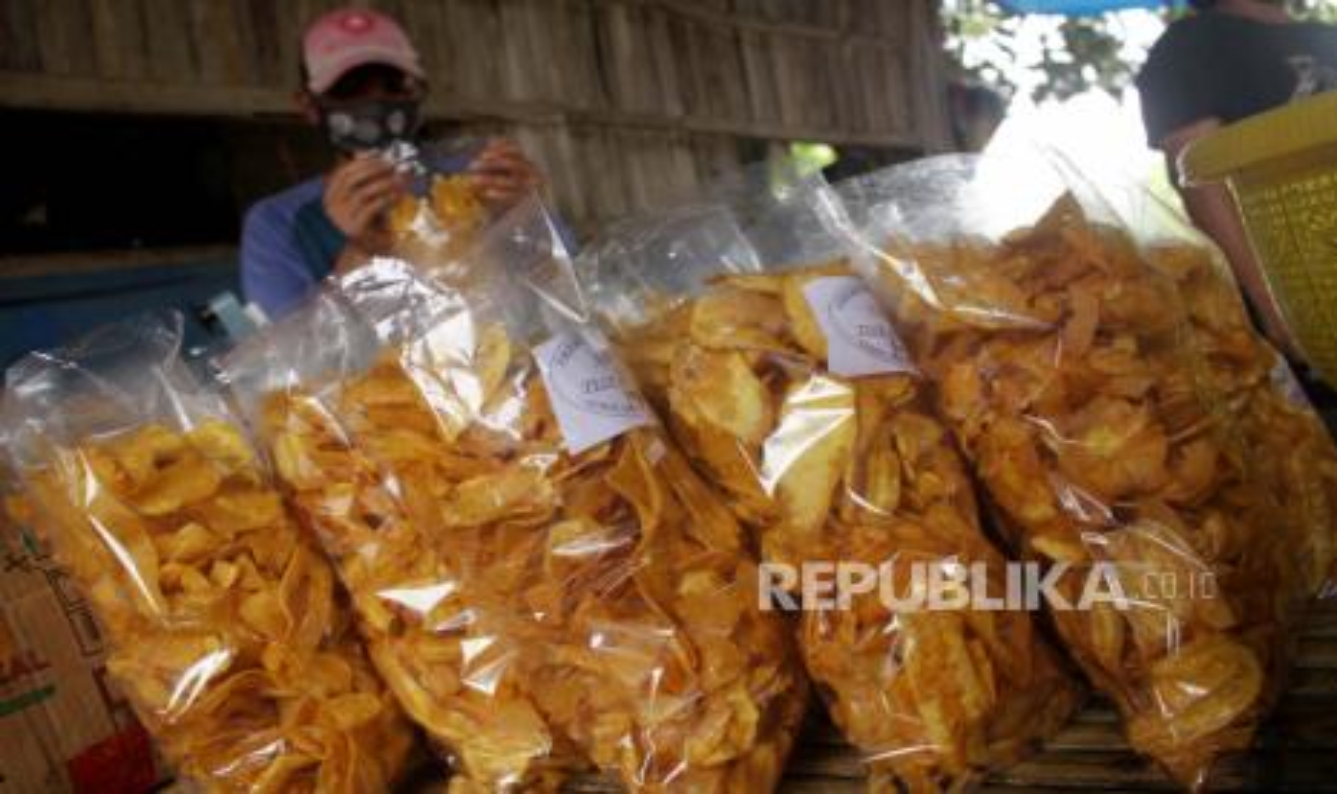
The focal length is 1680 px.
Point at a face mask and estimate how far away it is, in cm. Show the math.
Pixel: (369, 125)
Opposite edges: (326, 128), (415, 119)
Apparent span = √((415 − 326)² + (128 − 119)²) = 89 px
True span ≈ 13.0 cm
Distance from the camera = focal length × true span / apparent span = 1680 × 13.0 / 89 = 245.4 cm
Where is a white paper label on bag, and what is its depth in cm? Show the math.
Pixel: (587, 389)
Opposite edges: (556, 338), (616, 435)
Apparent span = √((616 − 556)² + (435 − 338)²) = 114 px
True span ≈ 10.4 cm
Distance from the camera = focal length × true span / apparent span = 1680 × 10.4 / 114 = 153.3 cm
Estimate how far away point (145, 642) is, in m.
1.566
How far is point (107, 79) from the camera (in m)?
2.800
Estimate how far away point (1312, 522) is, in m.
1.652
